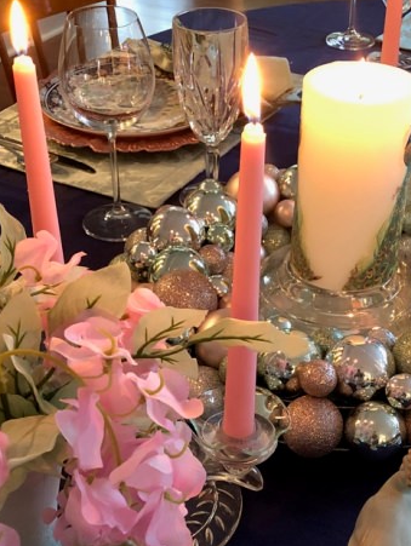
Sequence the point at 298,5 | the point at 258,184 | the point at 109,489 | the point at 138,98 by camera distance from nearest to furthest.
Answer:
the point at 109,489 < the point at 258,184 < the point at 138,98 < the point at 298,5

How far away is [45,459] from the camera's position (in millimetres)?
376

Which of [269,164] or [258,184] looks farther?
[269,164]

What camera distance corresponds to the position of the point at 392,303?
30.5 inches

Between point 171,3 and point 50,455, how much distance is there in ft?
11.4

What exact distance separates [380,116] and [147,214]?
1.19 ft

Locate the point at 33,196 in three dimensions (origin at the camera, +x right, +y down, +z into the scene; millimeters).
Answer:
(-105, -46, 570)

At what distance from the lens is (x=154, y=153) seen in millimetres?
1110

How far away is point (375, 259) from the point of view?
74 centimetres

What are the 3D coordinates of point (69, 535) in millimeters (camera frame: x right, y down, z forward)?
(-56, 109, 374)

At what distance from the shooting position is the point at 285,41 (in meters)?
1.44

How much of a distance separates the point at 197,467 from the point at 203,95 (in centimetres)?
55

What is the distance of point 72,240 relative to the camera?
3.07 ft

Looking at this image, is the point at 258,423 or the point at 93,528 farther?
the point at 258,423

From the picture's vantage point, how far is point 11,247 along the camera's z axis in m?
0.44

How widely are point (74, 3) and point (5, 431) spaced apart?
4.06 feet

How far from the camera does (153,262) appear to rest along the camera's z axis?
31.8 inches

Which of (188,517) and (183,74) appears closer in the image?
(188,517)

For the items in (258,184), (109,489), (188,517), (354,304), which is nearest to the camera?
(109,489)

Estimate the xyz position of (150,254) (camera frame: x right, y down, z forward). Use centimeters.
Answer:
(-5, -2, 82)

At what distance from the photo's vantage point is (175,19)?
37.3 inches

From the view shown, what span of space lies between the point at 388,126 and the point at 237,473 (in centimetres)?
28

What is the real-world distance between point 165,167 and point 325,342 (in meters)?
0.42
